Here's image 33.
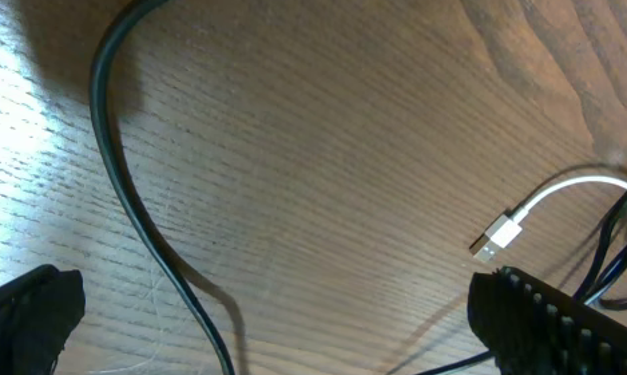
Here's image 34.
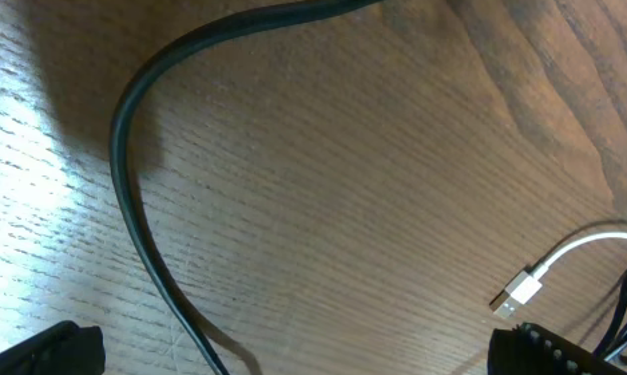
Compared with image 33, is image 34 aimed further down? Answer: no
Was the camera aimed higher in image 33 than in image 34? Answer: no
